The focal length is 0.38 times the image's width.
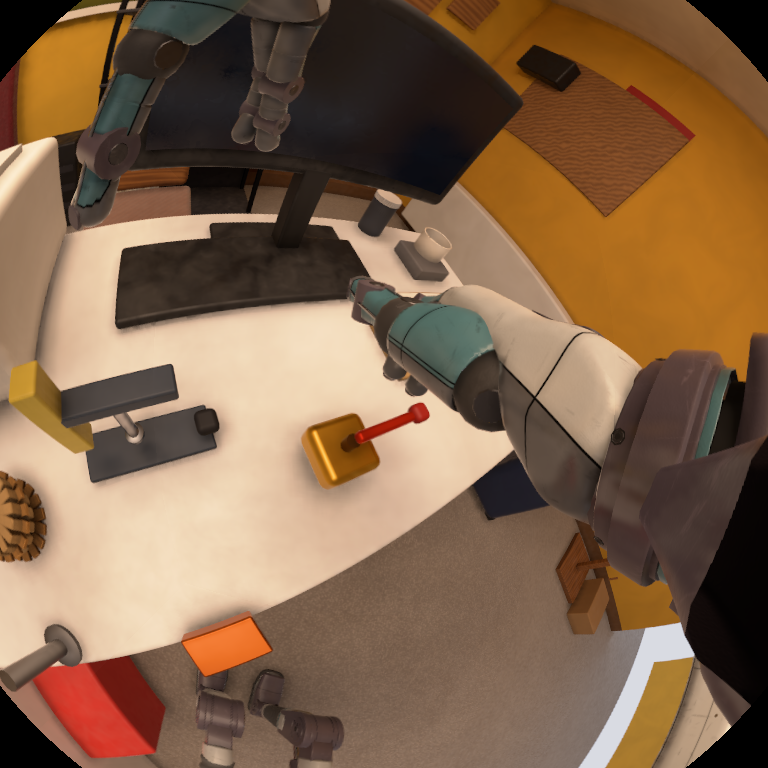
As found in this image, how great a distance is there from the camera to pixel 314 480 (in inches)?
14.61

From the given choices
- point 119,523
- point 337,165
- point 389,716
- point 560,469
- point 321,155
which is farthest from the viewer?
point 389,716

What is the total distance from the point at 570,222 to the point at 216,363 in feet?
6.816

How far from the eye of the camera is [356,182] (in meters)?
0.449

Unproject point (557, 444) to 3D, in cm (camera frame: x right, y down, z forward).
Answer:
(4.3, 1.5, 6.4)

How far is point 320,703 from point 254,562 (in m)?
1.026

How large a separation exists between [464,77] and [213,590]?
0.797 metres

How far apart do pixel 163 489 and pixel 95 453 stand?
0.101 m

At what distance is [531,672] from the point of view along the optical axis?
996mm

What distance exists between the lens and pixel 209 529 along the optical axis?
0.897ft

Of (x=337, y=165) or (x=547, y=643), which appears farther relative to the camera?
(x=547, y=643)

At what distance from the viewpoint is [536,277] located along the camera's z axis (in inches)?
63.43

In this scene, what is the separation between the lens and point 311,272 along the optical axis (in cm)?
52.1

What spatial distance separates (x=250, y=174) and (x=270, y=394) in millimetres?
2171

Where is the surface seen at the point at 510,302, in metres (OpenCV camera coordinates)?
(0.051, -0.033, 0.107)

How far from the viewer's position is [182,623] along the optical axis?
19.7 cm

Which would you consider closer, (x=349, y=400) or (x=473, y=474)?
(x=349, y=400)

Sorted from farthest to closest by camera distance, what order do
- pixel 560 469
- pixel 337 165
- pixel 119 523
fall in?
pixel 337 165, pixel 119 523, pixel 560 469

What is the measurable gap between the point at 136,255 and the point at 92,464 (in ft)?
1.137

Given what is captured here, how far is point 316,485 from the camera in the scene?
14.53 inches

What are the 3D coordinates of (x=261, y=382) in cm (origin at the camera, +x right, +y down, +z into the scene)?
(-17.5, -0.2, 39.7)

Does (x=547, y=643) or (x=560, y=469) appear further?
(x=547, y=643)

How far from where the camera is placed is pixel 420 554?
1.127 m
